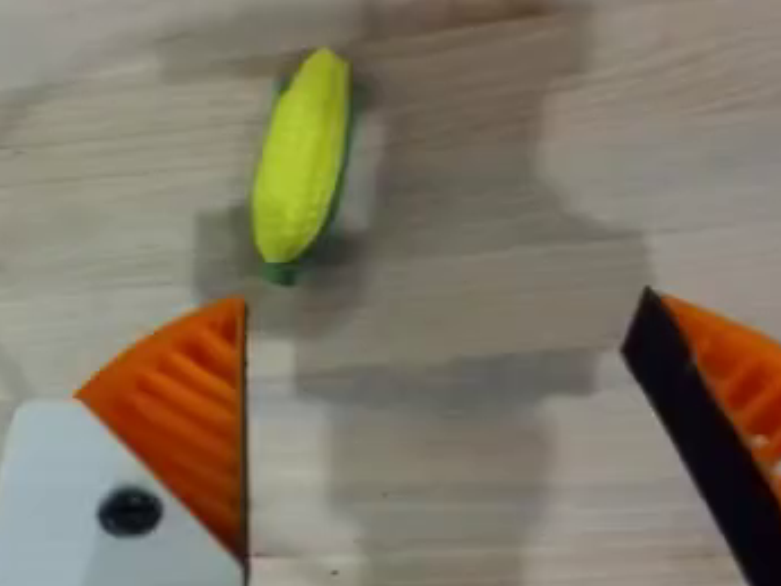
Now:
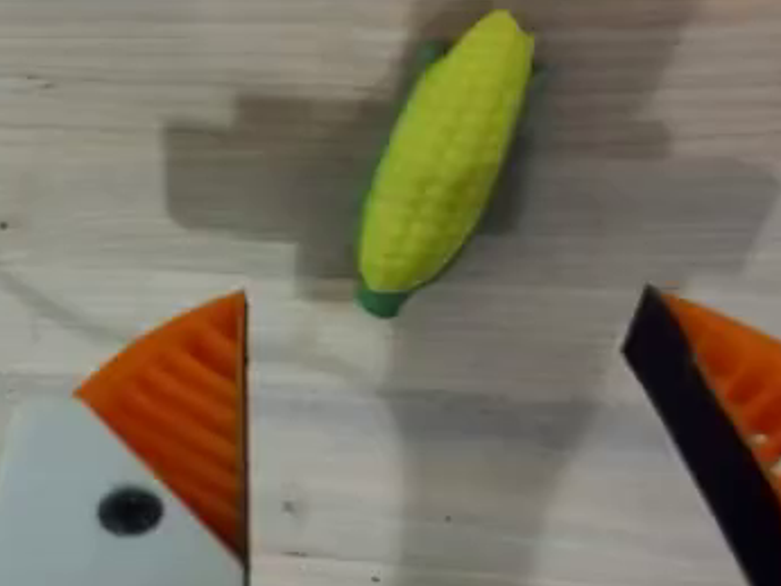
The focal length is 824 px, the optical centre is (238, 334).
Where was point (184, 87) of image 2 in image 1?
[117, 142]
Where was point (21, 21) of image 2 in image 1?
out of view
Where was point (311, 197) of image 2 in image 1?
[220, 212]
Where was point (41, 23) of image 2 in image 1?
[11, 112]
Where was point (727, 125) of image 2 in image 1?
[510, 114]
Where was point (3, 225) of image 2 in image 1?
out of view
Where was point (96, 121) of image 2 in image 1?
[54, 177]
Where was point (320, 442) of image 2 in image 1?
[258, 420]
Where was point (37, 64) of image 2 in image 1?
[9, 141]
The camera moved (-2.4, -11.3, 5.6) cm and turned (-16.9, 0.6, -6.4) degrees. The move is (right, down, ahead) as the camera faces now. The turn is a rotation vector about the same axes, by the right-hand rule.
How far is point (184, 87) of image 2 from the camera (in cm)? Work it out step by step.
Match in image 1: (117, 142)
Lens distortion: small
With the camera's turn undone = (117, 142) rotated by (16.9, -0.6, 6.4) degrees = (132, -157)
Disparity in y = -157 − 87 = -244 px
Pixels from centre = -157 − 334 = -491 px
Depth = (focal length × move down − pixels from centre × move ahead) / disparity = (824 × (-11.3) − (-491) × 5.6) / (-244) = (-9311.2 − (-2749.6)) / (-244) = -6561.6 / (-244) = 26.9 cm
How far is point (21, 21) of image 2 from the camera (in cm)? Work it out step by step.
Match in image 1: out of view, so can't triangulate
Depth by eye ≈ 26.8 cm
